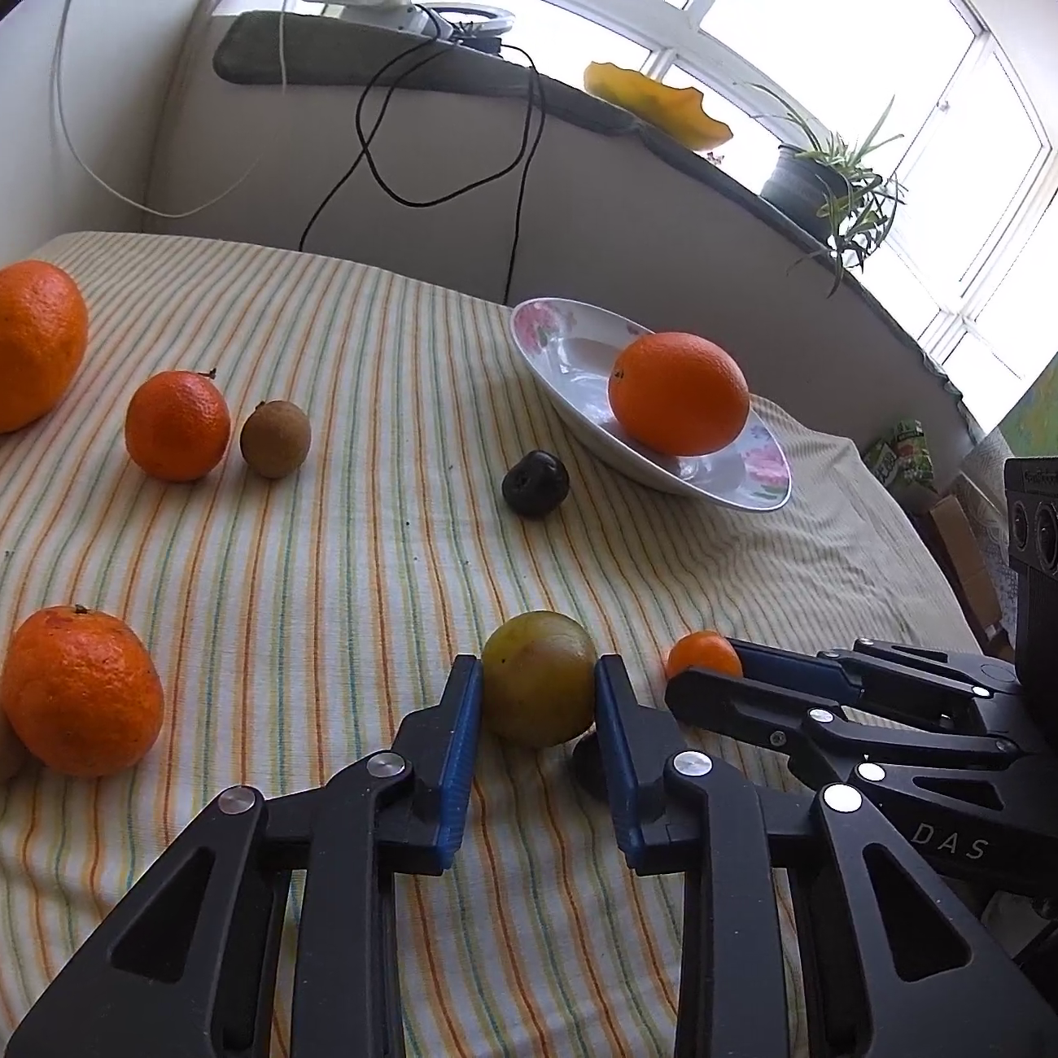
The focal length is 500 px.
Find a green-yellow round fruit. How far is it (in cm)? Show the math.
Pixel: (538, 679)
Opposite edges: (539, 611), (539, 748)
Size in the image = 748 - 611 = 137 px
Physical size ≈ 3.4 cm
Depth = focal length · physical size / size in the image = 500 · 3.4 / 137 = 12.4 cm
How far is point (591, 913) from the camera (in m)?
0.099
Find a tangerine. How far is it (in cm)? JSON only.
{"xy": [177, 426], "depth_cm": 11.8}
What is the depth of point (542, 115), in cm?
34.6
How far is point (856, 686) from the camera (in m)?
0.141
